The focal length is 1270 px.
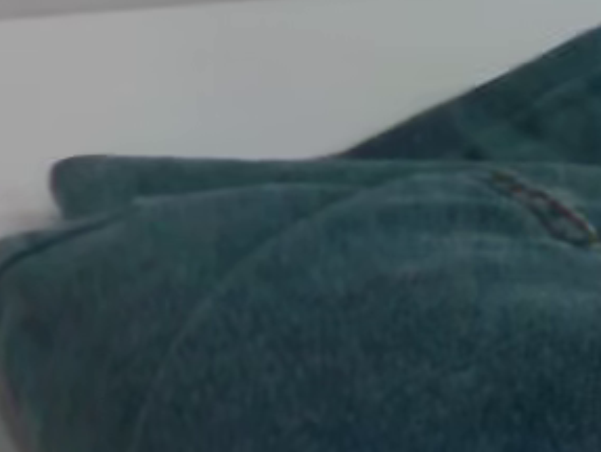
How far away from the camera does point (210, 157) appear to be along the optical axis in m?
0.350

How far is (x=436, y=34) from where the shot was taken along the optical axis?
43.3 centimetres

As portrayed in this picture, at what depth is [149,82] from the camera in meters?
0.382

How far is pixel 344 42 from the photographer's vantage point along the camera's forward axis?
1.374ft

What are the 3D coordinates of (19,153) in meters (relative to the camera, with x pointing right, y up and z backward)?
(-0.074, 0.019, -0.340)

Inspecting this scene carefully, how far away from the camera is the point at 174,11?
0.427 m

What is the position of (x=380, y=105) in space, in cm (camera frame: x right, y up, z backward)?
(2.4, 3.6, -38.4)

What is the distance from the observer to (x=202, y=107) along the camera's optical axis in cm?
37.1

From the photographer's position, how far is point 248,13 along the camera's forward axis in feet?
1.419

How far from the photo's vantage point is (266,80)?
39.1 cm

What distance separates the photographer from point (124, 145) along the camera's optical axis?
0.350 meters

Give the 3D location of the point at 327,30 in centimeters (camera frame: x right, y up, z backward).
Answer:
(0.9, 6.6, -42.7)
